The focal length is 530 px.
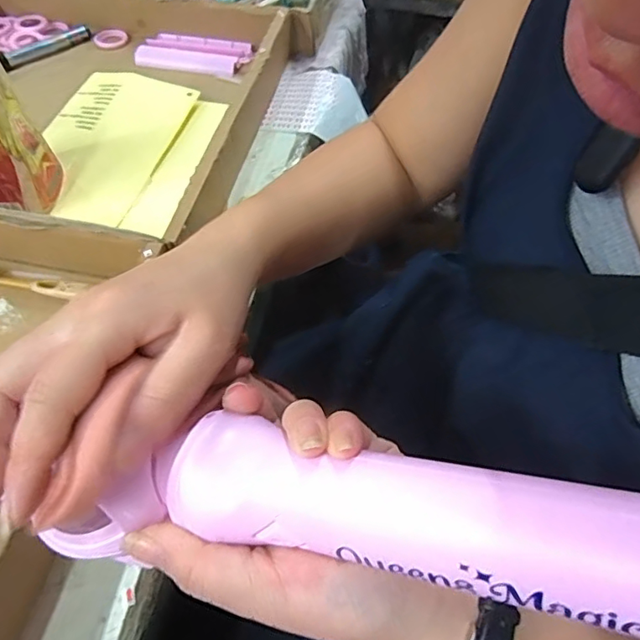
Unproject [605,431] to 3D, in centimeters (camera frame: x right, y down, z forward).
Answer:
(11.4, 4.4, 21.4)

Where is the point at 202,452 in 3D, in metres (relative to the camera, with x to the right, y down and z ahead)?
(-0.044, 0.049, 0.200)

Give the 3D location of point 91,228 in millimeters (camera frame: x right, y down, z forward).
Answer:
(-161, -66, 368)

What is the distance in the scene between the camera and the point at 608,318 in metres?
0.216

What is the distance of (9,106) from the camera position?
1.237 ft

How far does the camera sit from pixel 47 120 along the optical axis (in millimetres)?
508

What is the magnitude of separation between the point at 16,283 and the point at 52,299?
0.035 m

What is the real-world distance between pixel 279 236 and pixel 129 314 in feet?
0.322

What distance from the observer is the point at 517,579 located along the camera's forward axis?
15.4 cm

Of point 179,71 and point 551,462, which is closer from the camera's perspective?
point 551,462

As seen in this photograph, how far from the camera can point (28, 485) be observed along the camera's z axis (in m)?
0.180

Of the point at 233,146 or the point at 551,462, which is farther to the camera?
the point at 233,146

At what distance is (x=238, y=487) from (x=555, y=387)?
0.149 meters

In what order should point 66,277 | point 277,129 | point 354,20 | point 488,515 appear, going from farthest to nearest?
point 354,20 > point 277,129 > point 66,277 > point 488,515

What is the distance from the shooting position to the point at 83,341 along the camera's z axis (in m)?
0.197

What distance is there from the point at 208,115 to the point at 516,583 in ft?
1.586

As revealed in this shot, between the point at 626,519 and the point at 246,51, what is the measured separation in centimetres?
57.0

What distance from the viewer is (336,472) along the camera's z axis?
185 mm

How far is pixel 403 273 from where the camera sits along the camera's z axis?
54.0cm

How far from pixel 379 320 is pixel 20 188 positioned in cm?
32.0

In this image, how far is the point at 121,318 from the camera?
204mm

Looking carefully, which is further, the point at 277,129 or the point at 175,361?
the point at 277,129

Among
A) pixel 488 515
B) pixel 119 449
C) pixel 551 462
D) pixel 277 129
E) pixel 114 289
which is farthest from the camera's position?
pixel 277 129
